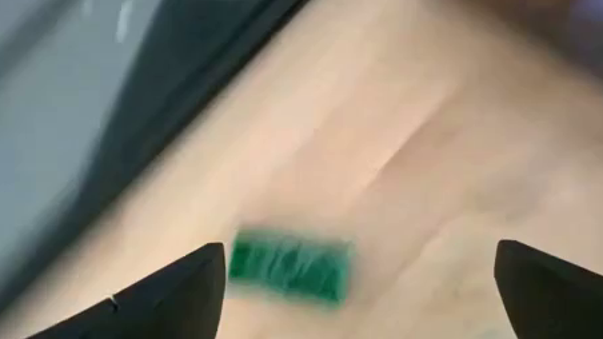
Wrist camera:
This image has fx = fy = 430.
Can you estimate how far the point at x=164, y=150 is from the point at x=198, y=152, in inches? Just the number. 1.0
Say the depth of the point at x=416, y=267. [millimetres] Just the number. 250
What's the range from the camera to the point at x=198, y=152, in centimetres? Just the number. 29.8
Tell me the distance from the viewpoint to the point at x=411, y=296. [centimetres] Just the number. 24.7
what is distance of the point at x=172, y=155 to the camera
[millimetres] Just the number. 302
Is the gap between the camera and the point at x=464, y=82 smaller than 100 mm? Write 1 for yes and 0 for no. 0
